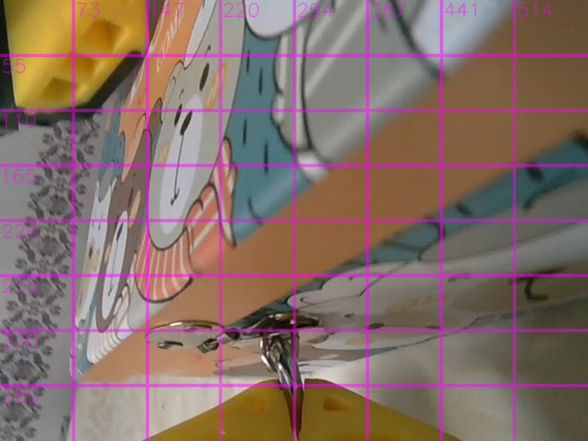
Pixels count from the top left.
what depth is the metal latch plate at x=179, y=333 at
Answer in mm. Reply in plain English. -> 87mm from the camera.
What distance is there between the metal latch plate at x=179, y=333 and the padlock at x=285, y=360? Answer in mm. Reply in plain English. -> It comes to 21mm.
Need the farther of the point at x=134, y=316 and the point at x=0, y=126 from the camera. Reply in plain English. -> The point at x=0, y=126, by depth.
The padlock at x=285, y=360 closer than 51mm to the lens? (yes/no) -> no
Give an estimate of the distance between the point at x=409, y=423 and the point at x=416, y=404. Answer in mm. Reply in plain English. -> My estimate is 50mm.
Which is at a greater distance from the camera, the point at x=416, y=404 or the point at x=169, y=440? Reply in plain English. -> the point at x=416, y=404
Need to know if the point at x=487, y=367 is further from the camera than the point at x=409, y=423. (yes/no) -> yes
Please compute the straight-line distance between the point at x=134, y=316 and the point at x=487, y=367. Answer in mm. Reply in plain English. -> About 76mm, straight-line.
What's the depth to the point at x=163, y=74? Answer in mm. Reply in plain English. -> I'd estimate 105mm.
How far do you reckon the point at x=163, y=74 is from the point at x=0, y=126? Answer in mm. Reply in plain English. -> approx 82mm
